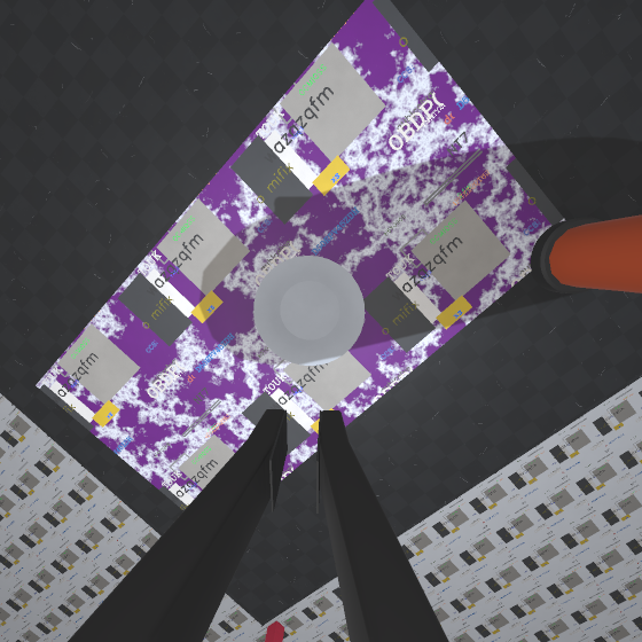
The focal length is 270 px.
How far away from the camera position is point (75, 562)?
1.409 meters

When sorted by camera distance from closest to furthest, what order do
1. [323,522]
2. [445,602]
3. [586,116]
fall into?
[586,116] < [323,522] < [445,602]

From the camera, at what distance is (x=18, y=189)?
361 mm

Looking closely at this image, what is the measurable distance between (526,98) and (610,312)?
0.288 m

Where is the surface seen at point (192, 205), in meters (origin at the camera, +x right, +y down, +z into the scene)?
(-0.167, -0.149, 0.353)

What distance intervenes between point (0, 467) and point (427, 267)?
6.835 ft

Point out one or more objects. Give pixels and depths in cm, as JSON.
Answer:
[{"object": "plate", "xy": [308, 311], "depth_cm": 36.9}]

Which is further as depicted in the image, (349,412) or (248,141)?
(349,412)

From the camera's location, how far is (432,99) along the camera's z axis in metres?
0.319

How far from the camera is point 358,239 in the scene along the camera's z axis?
1.156 feet

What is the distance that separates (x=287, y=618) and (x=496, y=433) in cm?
177.2

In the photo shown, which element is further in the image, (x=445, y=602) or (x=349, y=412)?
(x=445, y=602)

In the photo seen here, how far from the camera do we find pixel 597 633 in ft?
4.441

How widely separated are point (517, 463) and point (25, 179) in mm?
1706

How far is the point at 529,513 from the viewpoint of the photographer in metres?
1.240

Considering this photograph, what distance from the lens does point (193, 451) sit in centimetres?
42.3

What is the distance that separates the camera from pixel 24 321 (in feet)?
1.299

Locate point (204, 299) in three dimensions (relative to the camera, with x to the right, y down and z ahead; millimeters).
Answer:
(-160, -29, 376)
